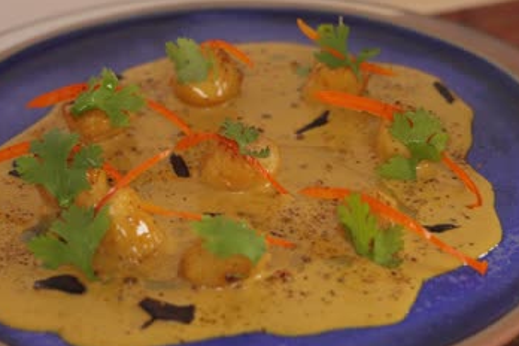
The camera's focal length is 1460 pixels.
The depth at the dark garnish flake at [166, 312] is 19.5 in.
Seen from the camera, the golden-brown scallop at [123, 227] lies at a depth of 20.3 in.
The parsley sprig at [60, 164] lies at roughly 21.1 in from the camera.
In this photo, of the surface at [9, 129] and the surface at [489, 258], the more distant one is the surface at [9, 129].
